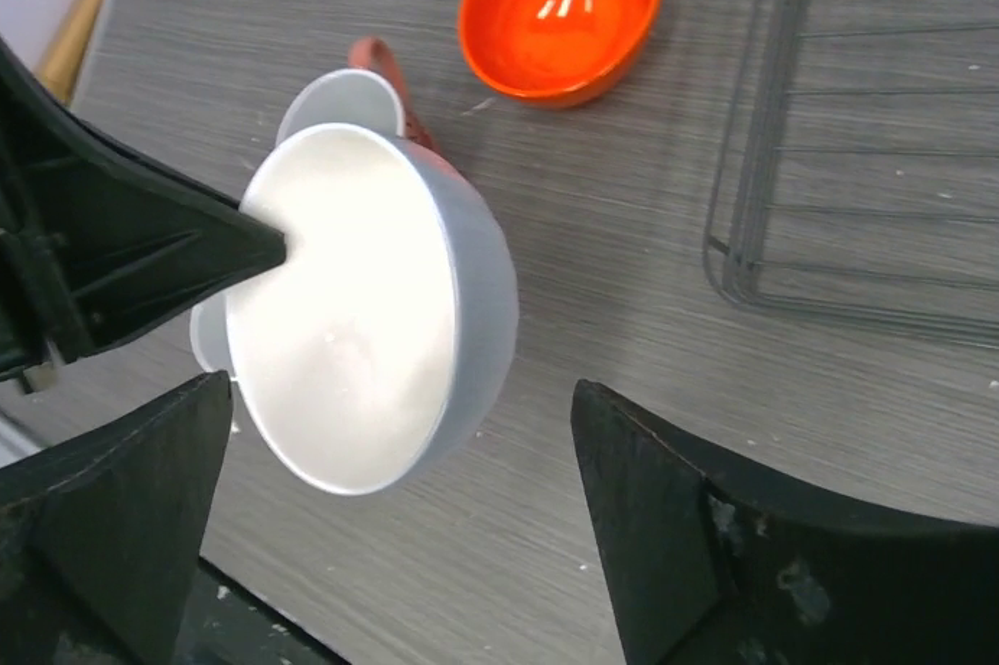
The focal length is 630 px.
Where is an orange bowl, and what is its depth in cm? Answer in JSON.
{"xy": [552, 26], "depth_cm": 36.8}
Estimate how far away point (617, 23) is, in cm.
34.7
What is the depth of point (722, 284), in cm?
33.6
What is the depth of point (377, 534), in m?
0.409
